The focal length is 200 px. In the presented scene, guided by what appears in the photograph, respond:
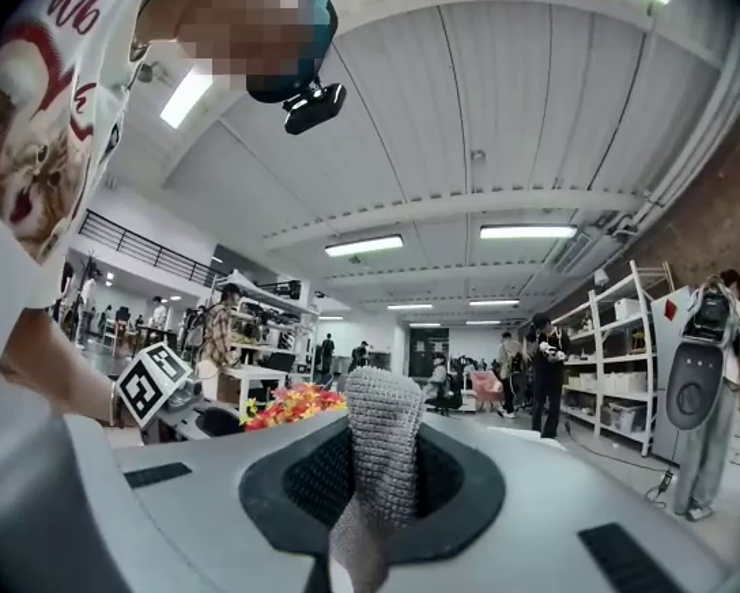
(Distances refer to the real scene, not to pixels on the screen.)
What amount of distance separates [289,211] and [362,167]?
138.4 cm

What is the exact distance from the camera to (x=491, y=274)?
3.884 m

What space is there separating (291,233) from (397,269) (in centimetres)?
236.2

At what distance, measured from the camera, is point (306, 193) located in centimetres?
254.4

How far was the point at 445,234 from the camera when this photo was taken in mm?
3122

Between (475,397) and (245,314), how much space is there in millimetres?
4667

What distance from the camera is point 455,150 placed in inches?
68.08

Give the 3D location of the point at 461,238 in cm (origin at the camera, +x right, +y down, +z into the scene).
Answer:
(150.2, -96.8, 315.8)

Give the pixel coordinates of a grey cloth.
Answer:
(382, 438)

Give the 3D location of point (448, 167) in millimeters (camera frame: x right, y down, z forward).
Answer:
(830, -1404, 1954)

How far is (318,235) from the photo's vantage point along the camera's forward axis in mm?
3114

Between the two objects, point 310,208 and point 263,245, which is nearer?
point 310,208

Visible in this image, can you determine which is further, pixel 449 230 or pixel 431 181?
pixel 449 230

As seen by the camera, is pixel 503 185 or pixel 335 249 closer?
pixel 503 185

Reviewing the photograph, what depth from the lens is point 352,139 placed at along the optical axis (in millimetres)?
1764

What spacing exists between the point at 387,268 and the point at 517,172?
312.1 centimetres

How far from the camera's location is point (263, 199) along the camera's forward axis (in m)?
2.631

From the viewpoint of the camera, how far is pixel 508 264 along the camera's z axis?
366.1cm
